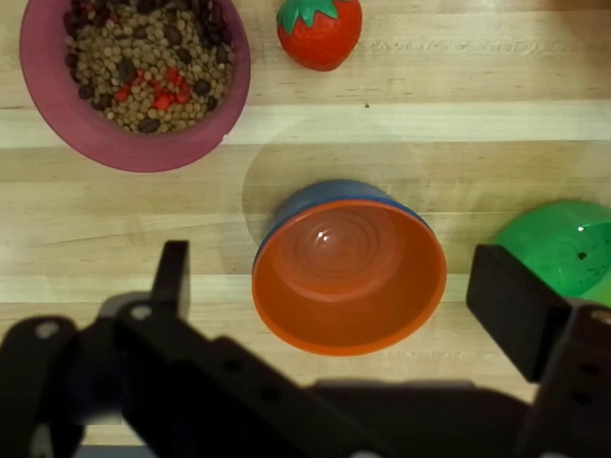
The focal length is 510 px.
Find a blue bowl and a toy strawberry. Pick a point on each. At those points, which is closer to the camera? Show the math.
Blue bowl: at (324, 191), depth ≈ 31.9 cm
Toy strawberry: at (322, 26), depth ≈ 25.9 cm
Depths: 25.9 < 31.9
Answer: toy strawberry
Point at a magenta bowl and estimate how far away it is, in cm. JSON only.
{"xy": [43, 73], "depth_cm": 28.2}
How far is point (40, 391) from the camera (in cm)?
8.8
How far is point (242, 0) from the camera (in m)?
0.294
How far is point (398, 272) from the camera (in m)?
0.359
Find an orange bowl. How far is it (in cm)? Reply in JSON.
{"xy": [342, 328], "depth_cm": 35.6}
